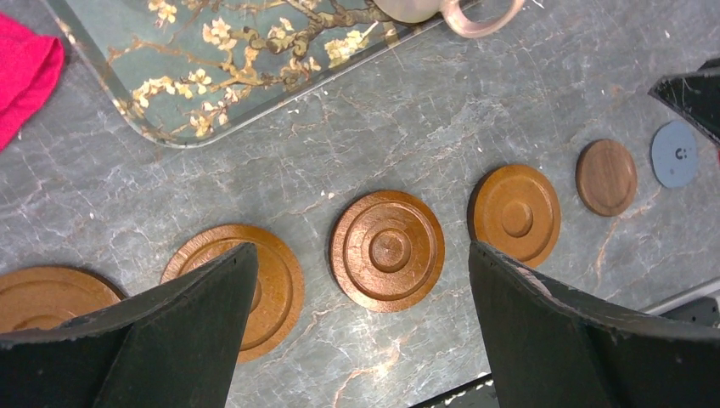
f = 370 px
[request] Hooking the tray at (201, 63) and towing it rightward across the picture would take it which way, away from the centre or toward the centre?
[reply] Toward the centre.
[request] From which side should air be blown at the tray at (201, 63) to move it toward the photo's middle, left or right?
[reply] Left.
